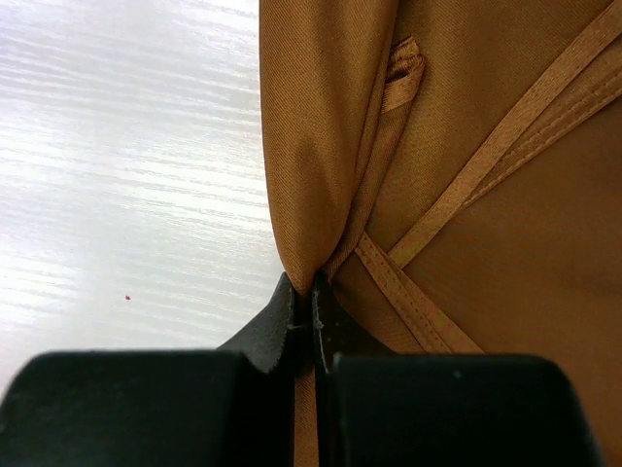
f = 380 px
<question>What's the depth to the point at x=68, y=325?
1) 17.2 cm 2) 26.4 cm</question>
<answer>1)</answer>
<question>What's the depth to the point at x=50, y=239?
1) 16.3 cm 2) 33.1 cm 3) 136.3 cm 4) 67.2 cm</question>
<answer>1)</answer>
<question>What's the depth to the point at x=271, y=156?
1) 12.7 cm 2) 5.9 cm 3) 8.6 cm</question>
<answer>1)</answer>
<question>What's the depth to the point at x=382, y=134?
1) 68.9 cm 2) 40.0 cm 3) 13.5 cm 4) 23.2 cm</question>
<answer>3)</answer>
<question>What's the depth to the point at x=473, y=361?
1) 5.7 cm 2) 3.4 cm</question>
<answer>2)</answer>
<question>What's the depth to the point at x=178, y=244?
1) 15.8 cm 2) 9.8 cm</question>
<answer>1)</answer>
